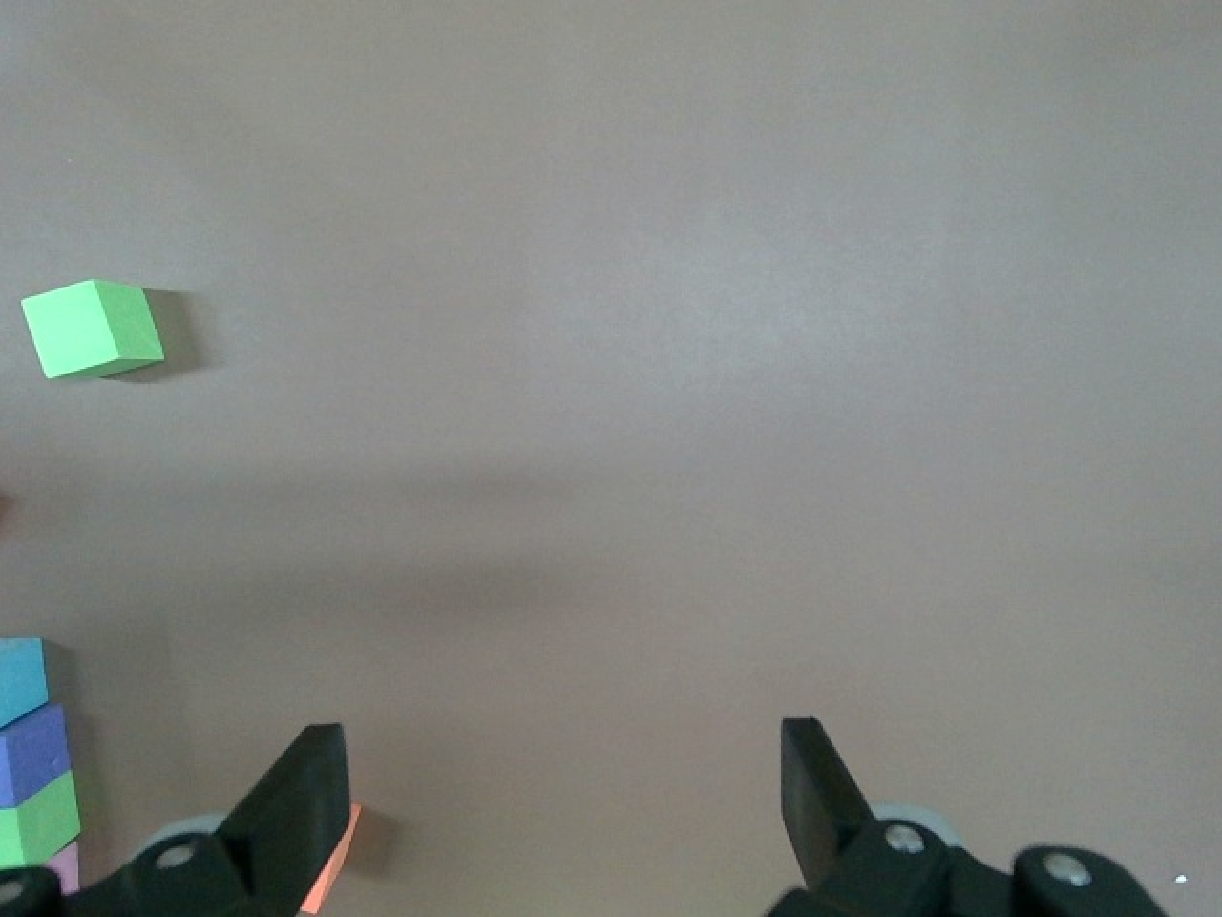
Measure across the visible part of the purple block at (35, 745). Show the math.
Real span ≈ 6.4 cm
Edge pixels: (35, 711), (35, 791)
Span in the image = 791 − 711 = 80 px
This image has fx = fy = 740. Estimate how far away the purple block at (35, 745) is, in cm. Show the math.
Distance = focal length × real span ÷ span in the image = 740 × 6.4 ÷ 80 = 59.2 cm
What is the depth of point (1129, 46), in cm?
56.9
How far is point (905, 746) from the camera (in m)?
0.640
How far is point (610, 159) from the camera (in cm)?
58.6
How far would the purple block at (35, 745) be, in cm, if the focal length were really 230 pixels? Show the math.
Distance = focal length × real span ÷ span in the image = 230 × 6.4 ÷ 80 = 18.4 cm
